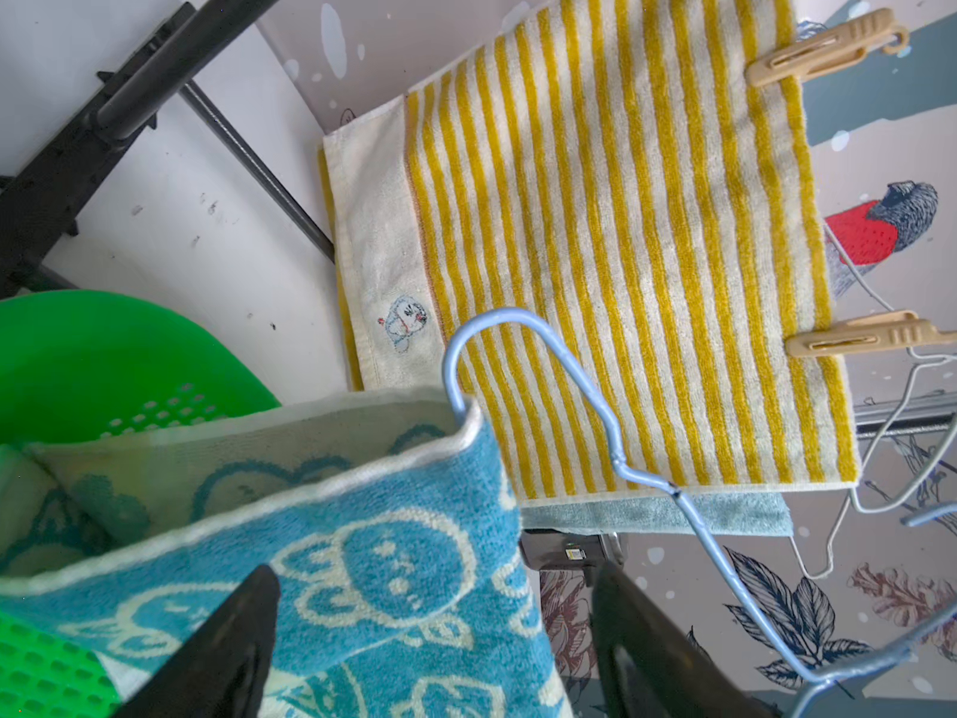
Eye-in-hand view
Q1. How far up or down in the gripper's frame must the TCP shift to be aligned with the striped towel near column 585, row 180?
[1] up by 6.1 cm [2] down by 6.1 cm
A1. [1]

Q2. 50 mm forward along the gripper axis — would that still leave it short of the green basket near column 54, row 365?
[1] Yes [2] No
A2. [1]

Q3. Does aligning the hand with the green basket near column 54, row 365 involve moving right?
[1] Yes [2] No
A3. [2]

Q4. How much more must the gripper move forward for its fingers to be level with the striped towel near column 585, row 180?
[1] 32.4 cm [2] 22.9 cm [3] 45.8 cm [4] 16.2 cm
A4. [2]

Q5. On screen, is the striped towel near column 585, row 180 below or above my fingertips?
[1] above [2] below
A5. [1]

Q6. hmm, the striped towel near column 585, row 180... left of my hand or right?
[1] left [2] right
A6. [2]

